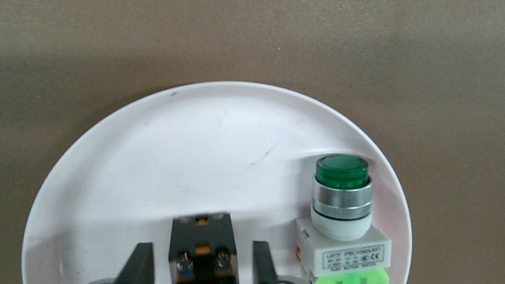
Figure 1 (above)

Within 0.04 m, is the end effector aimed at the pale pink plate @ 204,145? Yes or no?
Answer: no
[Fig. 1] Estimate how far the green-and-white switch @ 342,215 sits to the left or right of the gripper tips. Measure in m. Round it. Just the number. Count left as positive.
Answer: -0.06
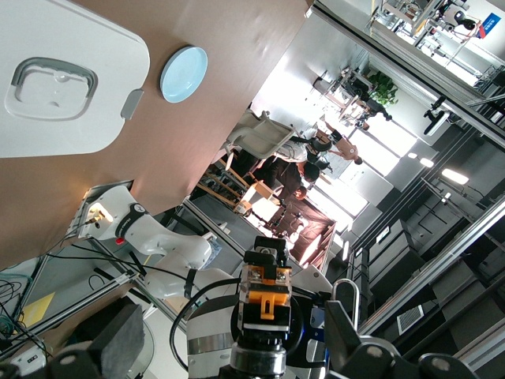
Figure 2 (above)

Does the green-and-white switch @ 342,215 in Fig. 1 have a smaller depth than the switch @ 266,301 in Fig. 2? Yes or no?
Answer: yes
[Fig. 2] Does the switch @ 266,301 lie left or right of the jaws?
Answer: right
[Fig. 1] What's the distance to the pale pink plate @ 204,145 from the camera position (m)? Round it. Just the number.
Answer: 0.16
